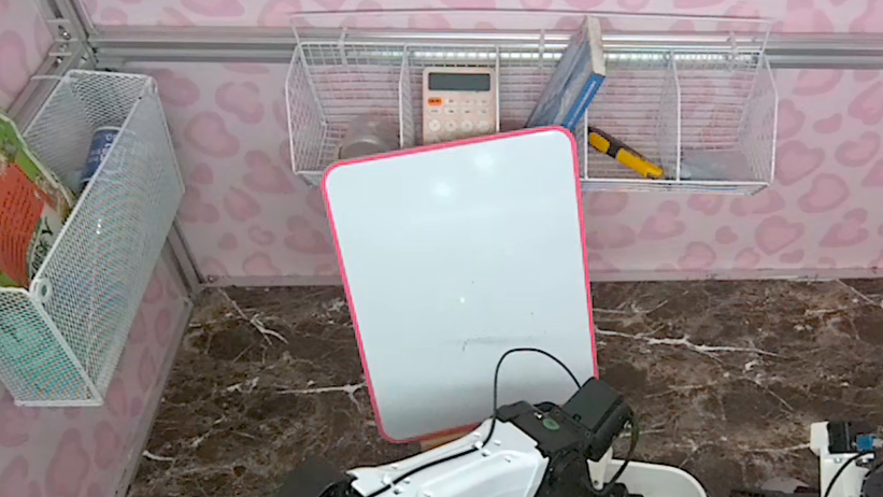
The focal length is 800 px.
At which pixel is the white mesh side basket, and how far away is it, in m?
(62, 340), 0.747 m
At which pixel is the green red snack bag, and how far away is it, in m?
(0, 200), 0.756 m
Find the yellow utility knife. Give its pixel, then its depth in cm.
(629, 158), 100.1 cm
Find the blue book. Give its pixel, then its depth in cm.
(573, 85), 89.2 cm
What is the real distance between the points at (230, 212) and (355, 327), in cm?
39.8
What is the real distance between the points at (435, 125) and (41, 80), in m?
0.434
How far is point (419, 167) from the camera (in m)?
0.843
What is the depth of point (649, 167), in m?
0.992
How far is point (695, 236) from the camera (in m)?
1.214
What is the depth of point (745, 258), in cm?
125.8
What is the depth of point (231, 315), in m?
1.195
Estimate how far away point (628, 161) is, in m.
1.000
